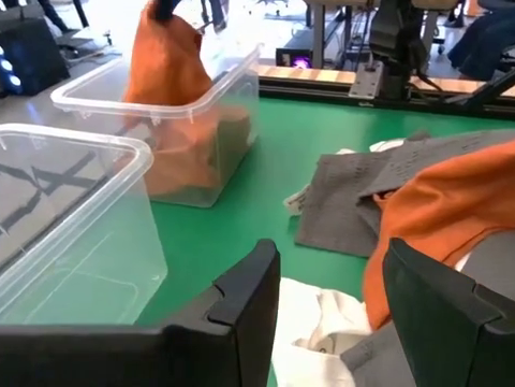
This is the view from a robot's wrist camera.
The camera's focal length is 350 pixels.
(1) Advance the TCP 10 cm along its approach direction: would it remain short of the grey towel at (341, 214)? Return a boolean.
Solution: true
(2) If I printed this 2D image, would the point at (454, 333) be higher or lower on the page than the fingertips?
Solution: lower
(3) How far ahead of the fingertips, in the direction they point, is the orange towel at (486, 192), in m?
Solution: 0.135 m
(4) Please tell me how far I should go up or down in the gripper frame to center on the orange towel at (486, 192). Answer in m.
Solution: 0.026 m down
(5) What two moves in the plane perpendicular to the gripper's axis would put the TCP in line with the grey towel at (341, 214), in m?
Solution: 0.040 m to the right, then 0.106 m down
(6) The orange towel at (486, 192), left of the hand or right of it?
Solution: right
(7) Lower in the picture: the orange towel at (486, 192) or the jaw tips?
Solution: the jaw tips
